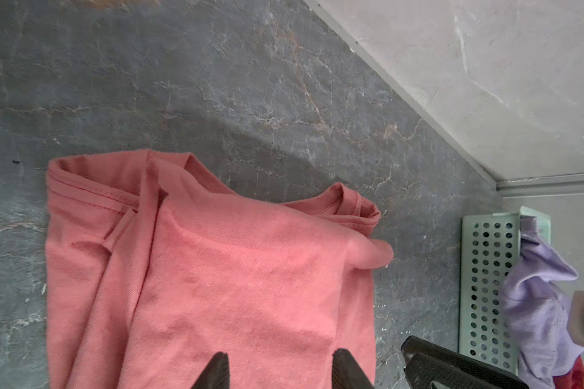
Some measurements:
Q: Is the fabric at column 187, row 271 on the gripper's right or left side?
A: Left
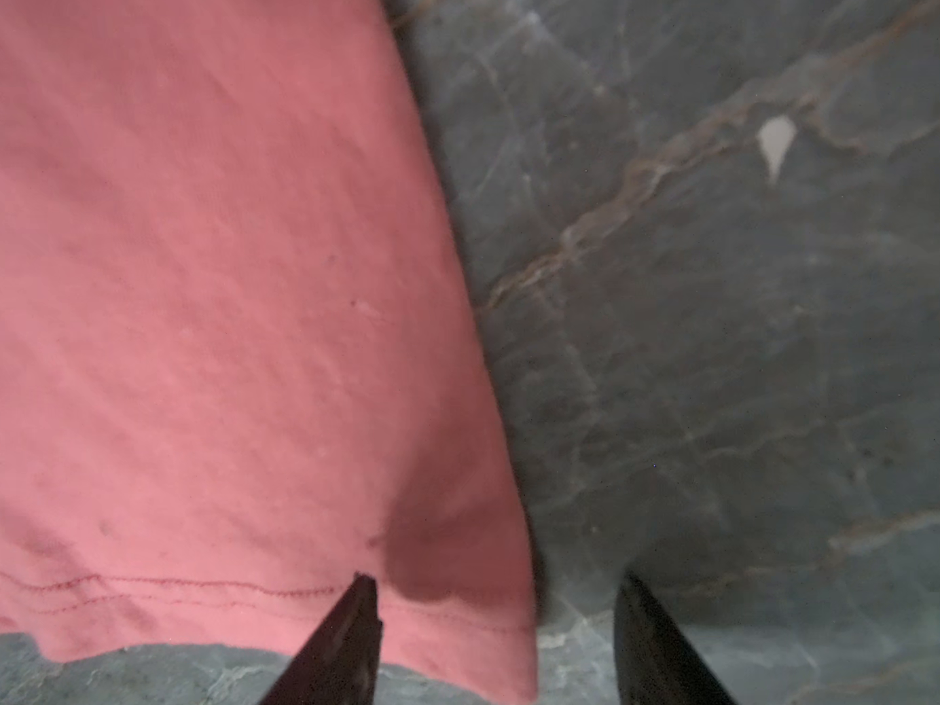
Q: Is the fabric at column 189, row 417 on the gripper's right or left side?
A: Left
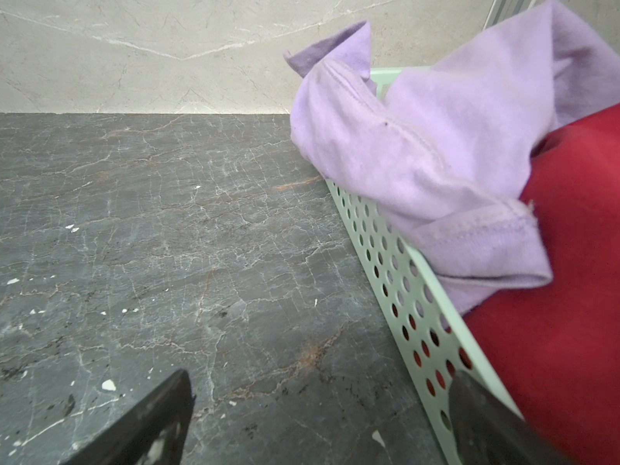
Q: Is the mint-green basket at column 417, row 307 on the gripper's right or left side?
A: Right
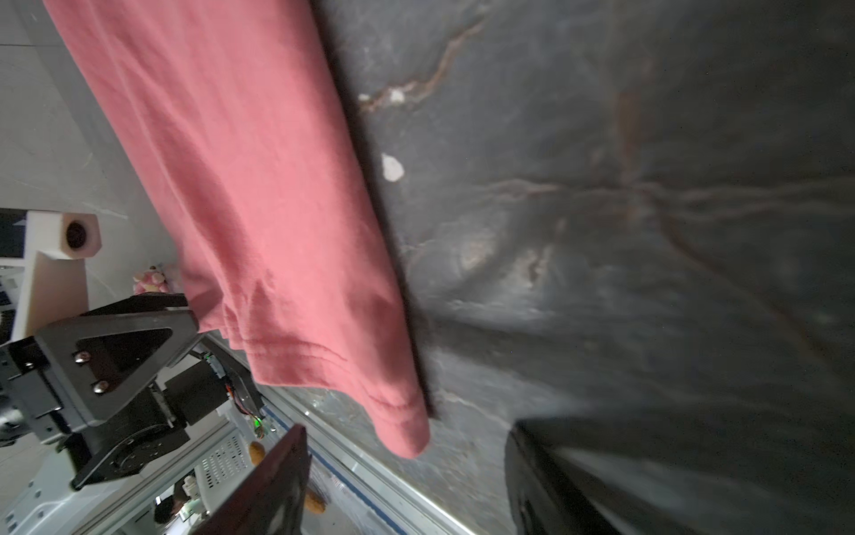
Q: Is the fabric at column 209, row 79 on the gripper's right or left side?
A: Left
